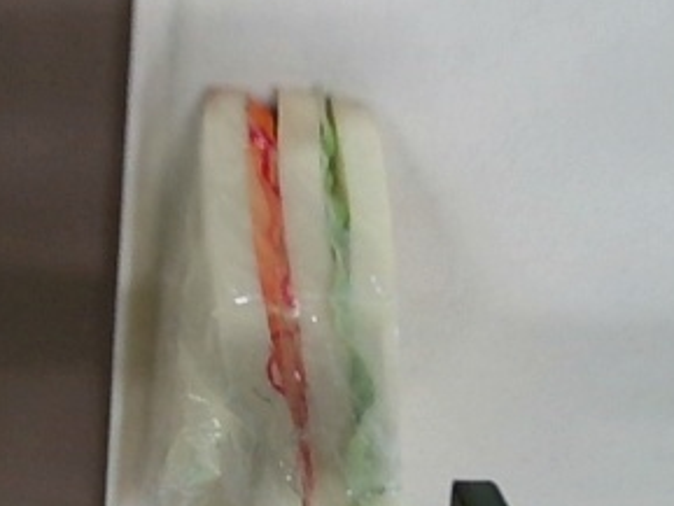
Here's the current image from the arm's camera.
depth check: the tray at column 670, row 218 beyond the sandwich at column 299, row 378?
yes

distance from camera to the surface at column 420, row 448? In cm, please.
around 30.1 centimetres

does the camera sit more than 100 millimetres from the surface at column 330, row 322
yes

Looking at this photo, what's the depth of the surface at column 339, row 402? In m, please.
around 0.219 metres

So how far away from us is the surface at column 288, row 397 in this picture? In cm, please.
around 21.8 centimetres

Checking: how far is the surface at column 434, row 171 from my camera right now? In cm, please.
around 26.7 centimetres

